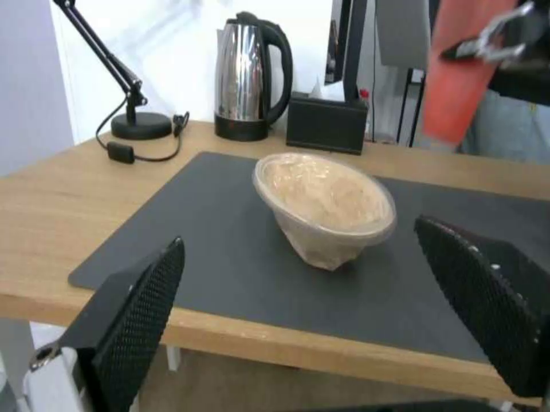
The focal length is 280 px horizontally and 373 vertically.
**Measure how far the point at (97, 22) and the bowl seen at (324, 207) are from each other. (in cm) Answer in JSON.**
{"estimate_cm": 84.2}

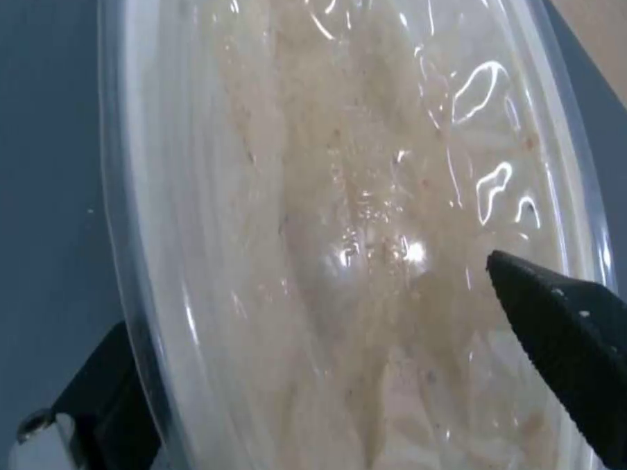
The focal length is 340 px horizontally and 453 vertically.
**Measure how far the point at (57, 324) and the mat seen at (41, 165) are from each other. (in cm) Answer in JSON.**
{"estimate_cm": 3.5}

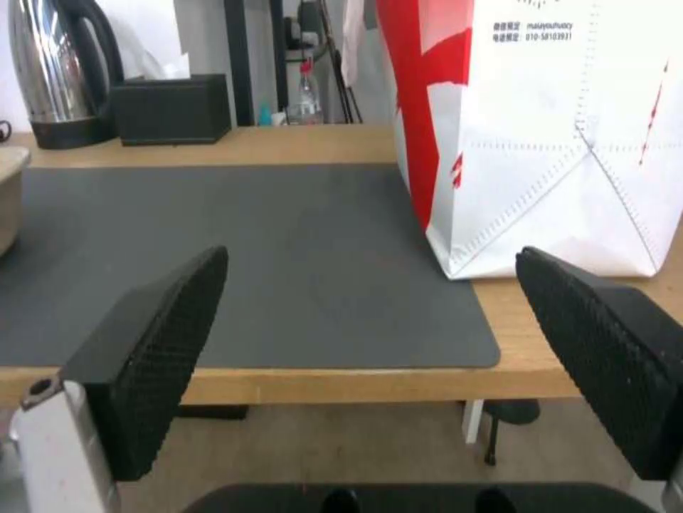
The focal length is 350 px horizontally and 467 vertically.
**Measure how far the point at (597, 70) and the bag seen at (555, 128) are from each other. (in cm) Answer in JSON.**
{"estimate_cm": 3.9}

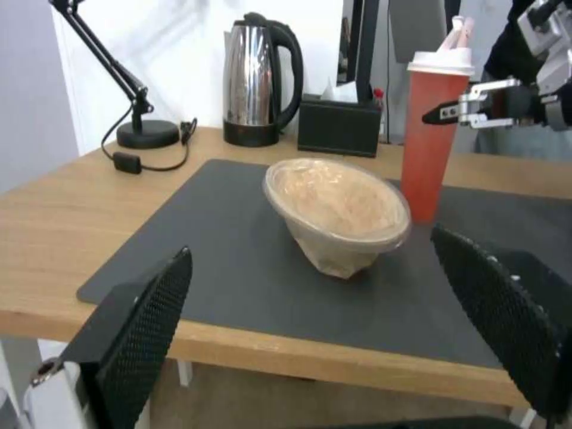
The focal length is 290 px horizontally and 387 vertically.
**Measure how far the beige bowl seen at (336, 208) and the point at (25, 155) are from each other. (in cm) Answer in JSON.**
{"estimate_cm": 87.8}

